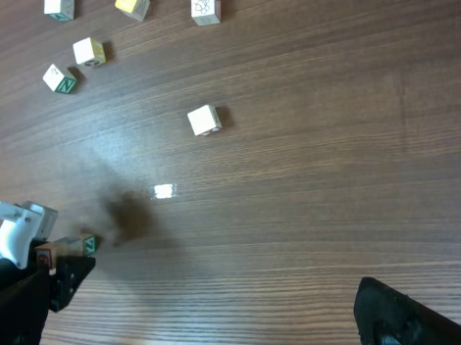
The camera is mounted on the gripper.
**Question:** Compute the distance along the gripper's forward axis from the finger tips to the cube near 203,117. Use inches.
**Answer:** About 12.8 in along the axis.

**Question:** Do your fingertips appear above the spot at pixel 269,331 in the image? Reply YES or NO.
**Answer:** YES.

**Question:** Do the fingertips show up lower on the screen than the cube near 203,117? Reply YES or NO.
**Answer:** YES.

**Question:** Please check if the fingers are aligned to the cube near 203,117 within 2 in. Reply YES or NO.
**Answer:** YES.

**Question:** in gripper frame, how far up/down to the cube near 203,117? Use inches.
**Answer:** It's 1.1 in down.

